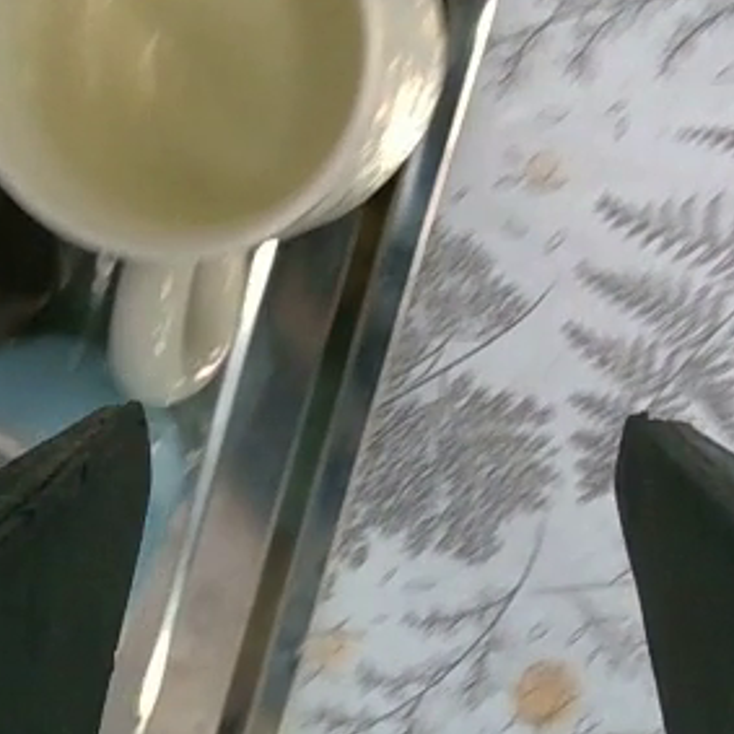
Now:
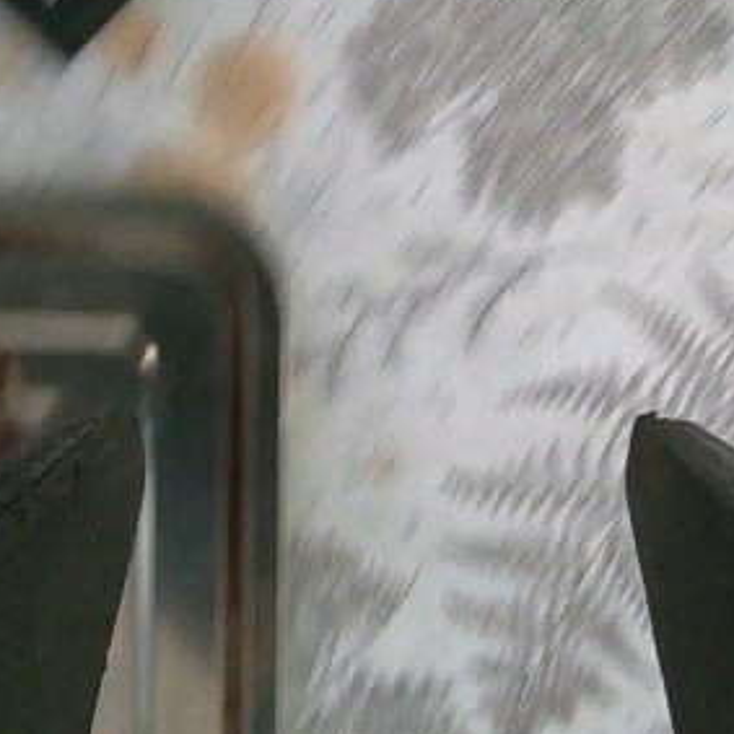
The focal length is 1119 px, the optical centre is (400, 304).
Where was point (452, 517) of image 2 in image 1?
[596, 244]
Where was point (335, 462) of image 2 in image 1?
[493, 159]
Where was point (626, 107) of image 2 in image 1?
out of view
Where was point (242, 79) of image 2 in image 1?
out of view
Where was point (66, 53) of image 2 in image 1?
out of view
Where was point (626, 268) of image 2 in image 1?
out of view
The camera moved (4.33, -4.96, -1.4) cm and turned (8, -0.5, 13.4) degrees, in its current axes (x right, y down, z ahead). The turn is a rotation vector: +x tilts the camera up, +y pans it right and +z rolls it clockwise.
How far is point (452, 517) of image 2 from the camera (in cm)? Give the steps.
In image 1: (596, 244)
Lens distortion: small
Without the rotation = (596, 244) rotated by (-8, 0.5, -13.4) degrees = (605, 354)
Disparity in y = 354 − 517 = -163 px
Pixels from centre = 354 − 304 = 50 px
Depth = (focal length × move down − pixels from centre × move ahead) ÷ disparity = (1119 × (-4.96) − 50 × (-1.4)) ÷ (-163) = (-5550.24 − (-70)) ÷ (-163) = -5480.24 ÷ (-163) = 33.6 cm
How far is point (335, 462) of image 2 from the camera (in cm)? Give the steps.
In image 1: (493, 159)
Lens distortion: small
Without the rotation = (493, 159) rotated by (-8, 0.5, -13.4) degrees = (484, 296)
Disparity in y = 296 − 462 = -166 px
Pixels from centre = 296 − 304 = -8 px
Depth = (focal length × move down − pixels from centre × move ahead) ÷ disparity = (1119 × (-4.96) − (-8) × (-1.4)) ÷ (-166) = (-5550.24 − 11.2) ÷ (-166) = -5561.44 ÷ (-166) = 33.5 cm
